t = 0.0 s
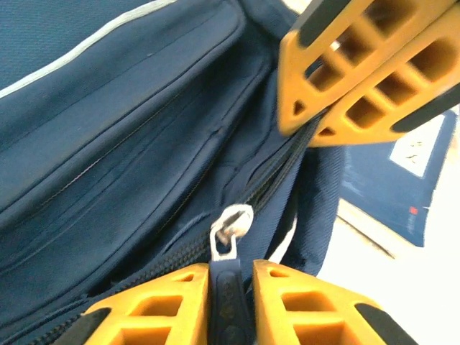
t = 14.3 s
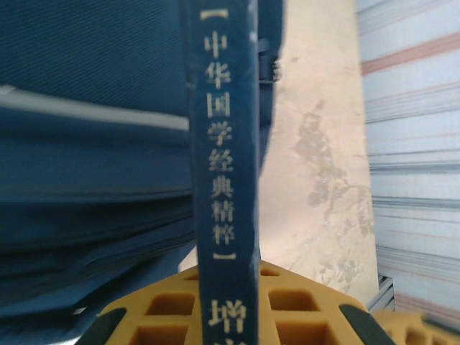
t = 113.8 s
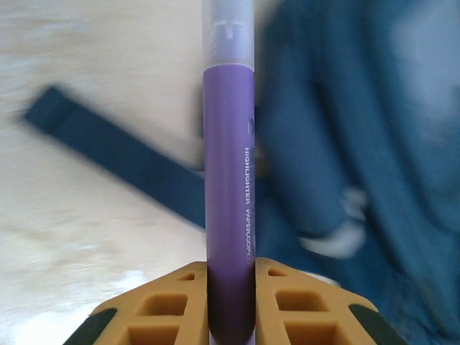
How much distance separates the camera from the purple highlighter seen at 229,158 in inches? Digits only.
3.0
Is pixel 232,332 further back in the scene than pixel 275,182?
No
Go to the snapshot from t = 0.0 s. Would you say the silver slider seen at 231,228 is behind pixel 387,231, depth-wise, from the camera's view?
No
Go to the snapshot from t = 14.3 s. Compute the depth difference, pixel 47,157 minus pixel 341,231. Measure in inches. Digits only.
-12.9
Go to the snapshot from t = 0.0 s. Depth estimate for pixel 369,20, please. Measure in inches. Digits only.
3.3
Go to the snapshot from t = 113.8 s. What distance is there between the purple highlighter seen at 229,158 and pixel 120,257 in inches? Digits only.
4.4
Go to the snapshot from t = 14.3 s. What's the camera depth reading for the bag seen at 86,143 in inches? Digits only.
6.8
